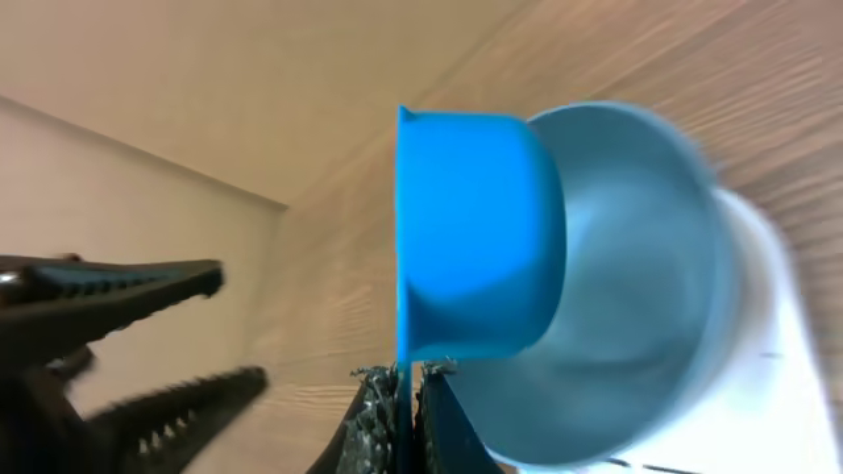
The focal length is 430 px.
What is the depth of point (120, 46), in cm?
52.6
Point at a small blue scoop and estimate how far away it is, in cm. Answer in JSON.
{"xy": [478, 188], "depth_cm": 9.3}
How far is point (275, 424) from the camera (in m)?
0.642
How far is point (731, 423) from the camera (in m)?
0.183
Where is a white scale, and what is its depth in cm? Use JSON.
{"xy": [754, 428], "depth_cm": 17.7}
